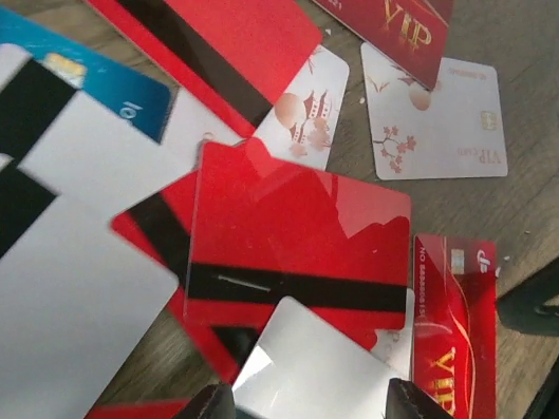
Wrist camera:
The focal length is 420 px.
Operator: Suppose a bug flipped the camera feed horizontally. Would the red card at pixel (235,52) then show up to the right or left of the blue card at pixel (141,99)?
Robot: left
Operator: Suppose the red card at pixel (235,52) and the blue card at pixel (141,99) trade spots. Would the red card at pixel (235,52) then be the one farther right in the image?
Robot: no
Operator: If this image were a map with north pointing up, which of the red card at pixel (235,52) or the white card at pixel (296,131) would lie further north?
Robot: the red card
